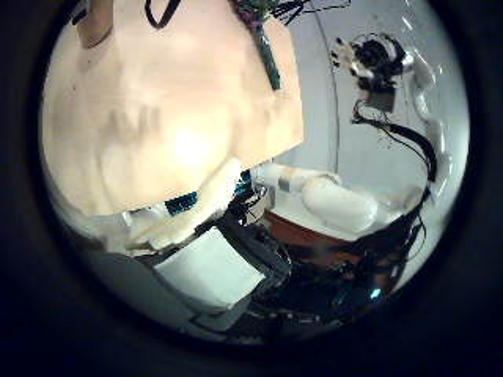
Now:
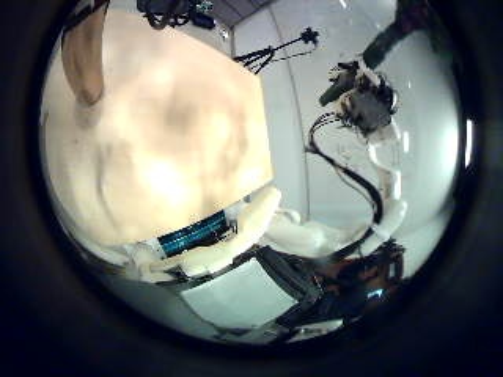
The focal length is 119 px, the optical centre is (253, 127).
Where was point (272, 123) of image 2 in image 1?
[303, 83]
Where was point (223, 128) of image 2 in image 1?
[253, 70]
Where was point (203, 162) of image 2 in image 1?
[229, 106]
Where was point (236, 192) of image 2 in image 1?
[267, 149]
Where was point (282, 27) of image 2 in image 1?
out of view
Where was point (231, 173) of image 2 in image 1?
[262, 125]
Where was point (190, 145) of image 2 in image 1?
[213, 82]
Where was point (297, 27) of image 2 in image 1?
out of view
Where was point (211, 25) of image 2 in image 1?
out of view
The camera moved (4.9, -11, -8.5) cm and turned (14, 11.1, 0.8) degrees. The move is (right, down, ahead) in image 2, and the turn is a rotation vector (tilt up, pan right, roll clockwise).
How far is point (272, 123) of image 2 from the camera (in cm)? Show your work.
In image 1: (303, 83)
Lens distortion: small
Without the rotation = (303, 83) rotated by (-14, -11.1, -0.8) degrees = (275, 115)
Shift in y = 115 - 123 = -8 px, too small to triangulate
Depth ≈ 131.8 cm
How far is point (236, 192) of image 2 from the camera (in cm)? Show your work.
In image 1: (267, 149)
Lens distortion: too large to triangulate
Depth ≈ 51.3 cm
